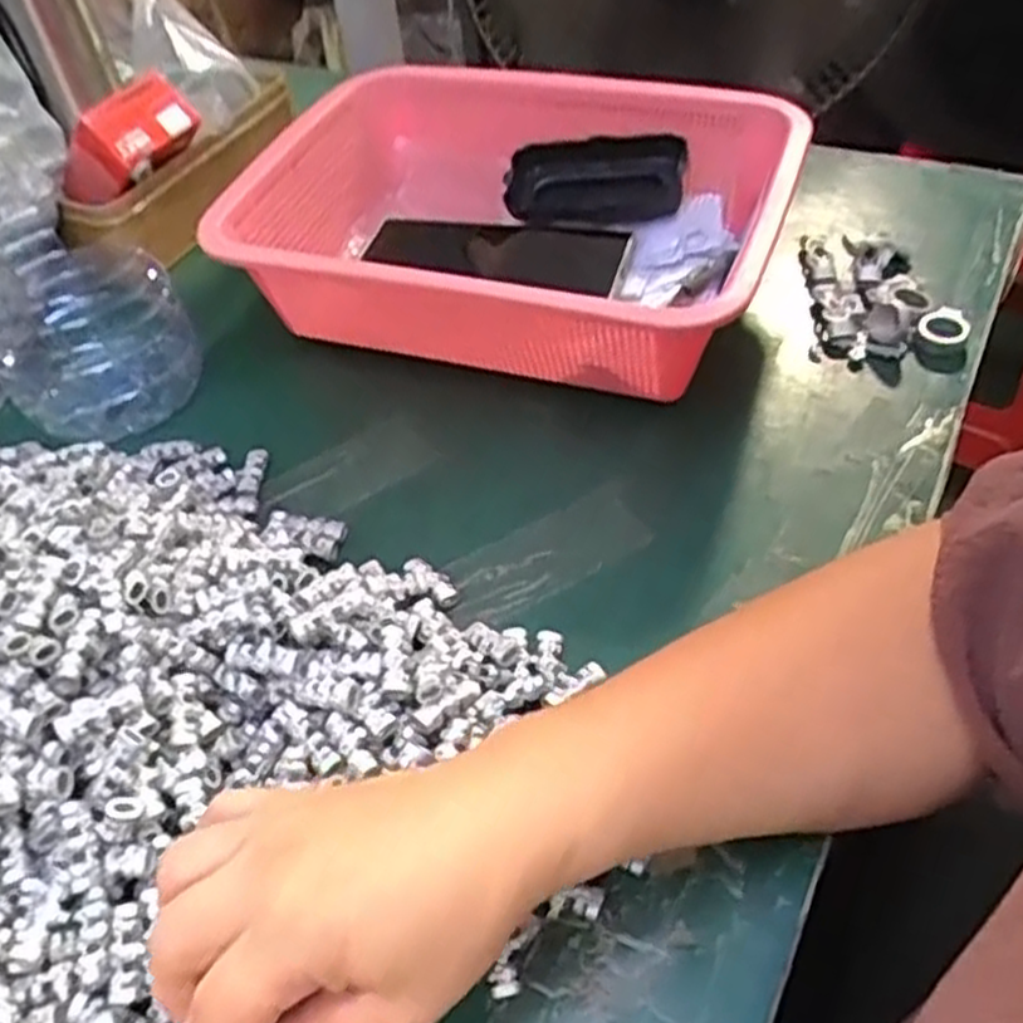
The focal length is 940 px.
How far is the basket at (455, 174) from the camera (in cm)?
55.6
